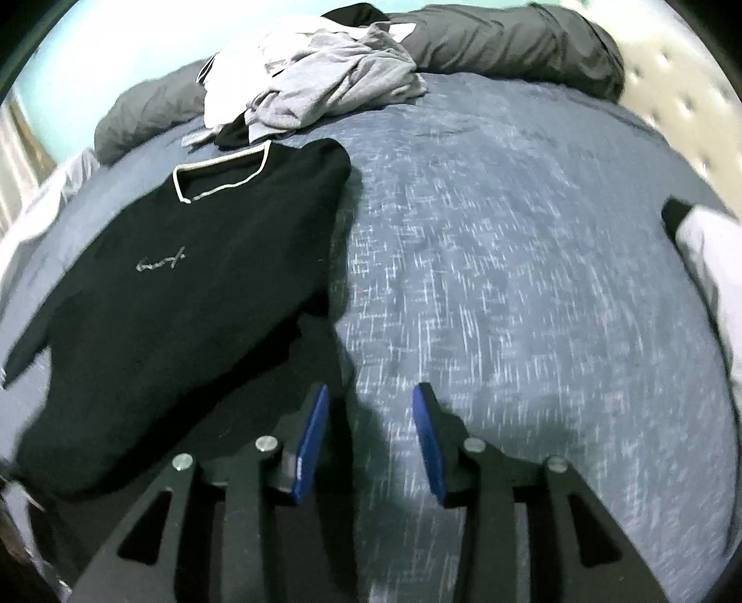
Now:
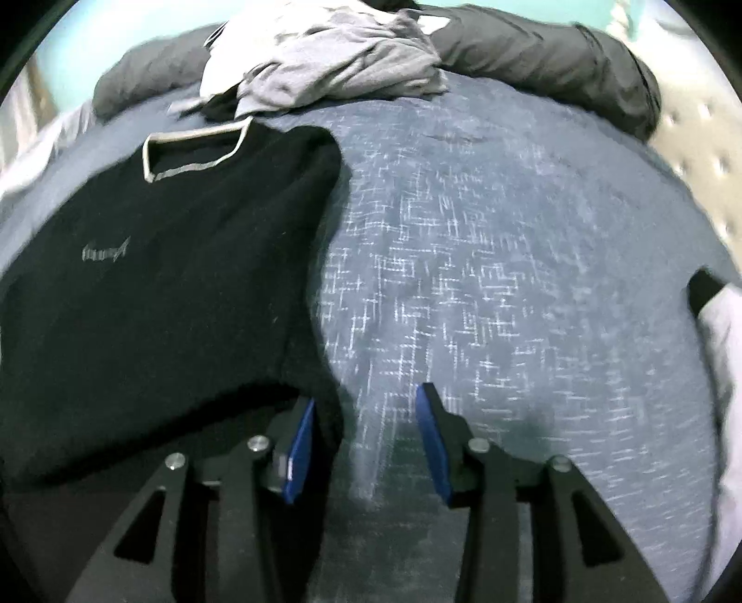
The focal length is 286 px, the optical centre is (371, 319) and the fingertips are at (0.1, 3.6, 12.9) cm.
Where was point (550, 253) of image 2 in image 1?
[527, 207]
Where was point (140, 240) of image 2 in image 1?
[188, 250]
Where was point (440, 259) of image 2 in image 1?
[441, 223]
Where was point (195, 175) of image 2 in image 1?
[229, 192]
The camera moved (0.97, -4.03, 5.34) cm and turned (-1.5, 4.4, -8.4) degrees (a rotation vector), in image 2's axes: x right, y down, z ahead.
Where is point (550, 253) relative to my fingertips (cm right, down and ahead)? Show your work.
Same point in image 1: (527, 207)
Lens distortion: too large to triangulate
Depth by eye ≈ 17.7 cm
Right of the camera ≈ 13.2 cm
Down from the camera ≈ -4.8 cm
Offset = (right, down, depth) - fingertips = (13.2, -4.8, 17.7) - (0.1, 3.6, 12.9) = (13.1, -8.4, 4.8) cm
Is that point where the fingertips would close? no
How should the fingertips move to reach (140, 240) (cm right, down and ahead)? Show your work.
Same point in image 1: (188, 250)
Lens distortion: too large to triangulate
Depth by eye ≈ 16.3 cm
Right of the camera ≈ -18.0 cm
Down from the camera ≈ -6.2 cm
Offset = (right, down, depth) - fingertips = (-18.0, -6.2, 16.3) - (0.1, 3.6, 12.9) = (-18.1, -9.8, 3.4) cm
Is that point where the fingertips would close? no
